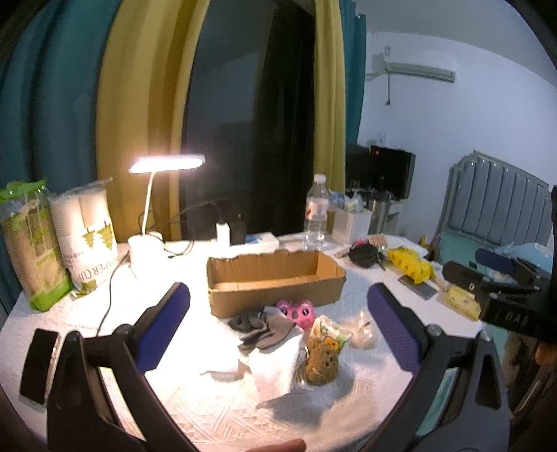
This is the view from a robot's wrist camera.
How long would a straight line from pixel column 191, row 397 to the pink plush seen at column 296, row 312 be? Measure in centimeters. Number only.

22.2

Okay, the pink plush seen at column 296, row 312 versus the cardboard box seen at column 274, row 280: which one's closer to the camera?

pink plush

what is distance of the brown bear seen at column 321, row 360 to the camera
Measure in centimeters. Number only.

24.6

